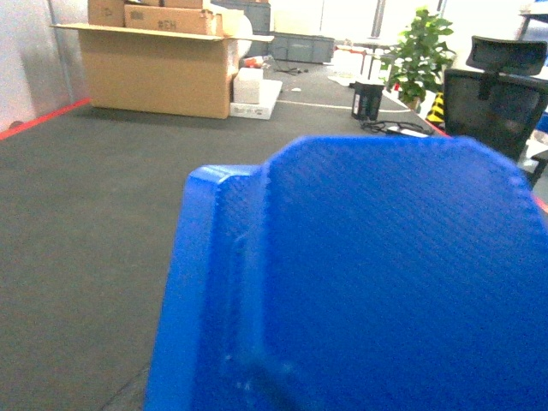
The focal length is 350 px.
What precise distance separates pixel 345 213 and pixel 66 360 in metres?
0.40

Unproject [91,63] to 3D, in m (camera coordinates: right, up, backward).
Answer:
(-0.595, 0.468, -1.074)

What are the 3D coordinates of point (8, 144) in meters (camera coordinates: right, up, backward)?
(-0.665, 0.169, -0.840)

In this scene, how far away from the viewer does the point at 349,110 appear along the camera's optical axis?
1429 millimetres

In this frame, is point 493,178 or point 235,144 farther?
point 235,144

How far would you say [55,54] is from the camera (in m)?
1.09

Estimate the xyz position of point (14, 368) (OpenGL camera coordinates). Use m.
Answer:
(-0.264, -0.154, -0.342)

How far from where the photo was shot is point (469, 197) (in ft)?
0.20

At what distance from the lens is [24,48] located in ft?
3.22

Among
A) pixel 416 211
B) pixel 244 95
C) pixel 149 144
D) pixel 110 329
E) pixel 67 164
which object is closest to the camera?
pixel 416 211

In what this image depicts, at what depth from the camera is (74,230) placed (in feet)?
1.80

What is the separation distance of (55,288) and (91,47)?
908 mm

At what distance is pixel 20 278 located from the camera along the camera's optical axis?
1.476 feet

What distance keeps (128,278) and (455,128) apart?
188.2 cm

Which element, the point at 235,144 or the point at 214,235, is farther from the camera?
the point at 235,144

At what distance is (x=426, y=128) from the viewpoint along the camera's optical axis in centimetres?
125.6

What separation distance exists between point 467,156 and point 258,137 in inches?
39.26

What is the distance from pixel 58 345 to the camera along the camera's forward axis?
0.37 metres

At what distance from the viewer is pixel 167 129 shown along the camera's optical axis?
3.361 feet

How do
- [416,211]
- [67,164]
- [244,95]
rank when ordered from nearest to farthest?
[416,211]
[67,164]
[244,95]

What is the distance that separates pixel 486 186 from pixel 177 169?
78.4 centimetres

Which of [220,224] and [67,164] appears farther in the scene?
[67,164]

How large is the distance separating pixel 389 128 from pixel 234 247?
114.7 cm
